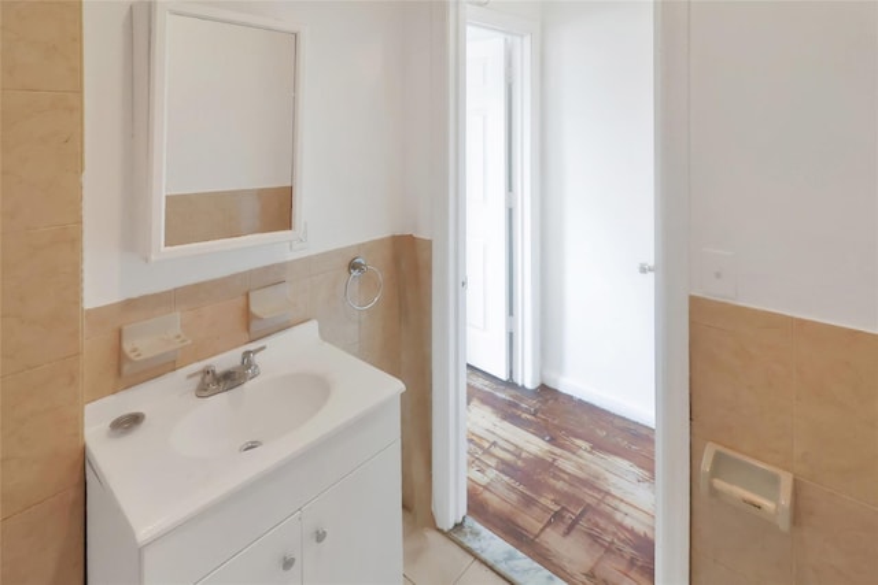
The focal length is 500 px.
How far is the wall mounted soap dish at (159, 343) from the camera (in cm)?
119.6
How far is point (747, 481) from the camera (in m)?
1.172
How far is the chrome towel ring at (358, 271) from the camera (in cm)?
171.5
